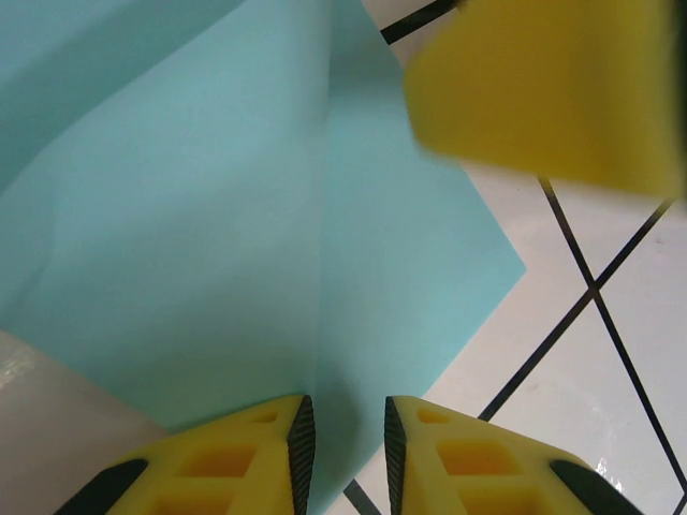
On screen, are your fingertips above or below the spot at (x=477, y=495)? above
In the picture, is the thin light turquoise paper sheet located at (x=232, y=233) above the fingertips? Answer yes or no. yes
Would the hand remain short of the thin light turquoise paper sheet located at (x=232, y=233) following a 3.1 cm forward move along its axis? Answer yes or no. no
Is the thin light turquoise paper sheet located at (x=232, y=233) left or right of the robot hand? left
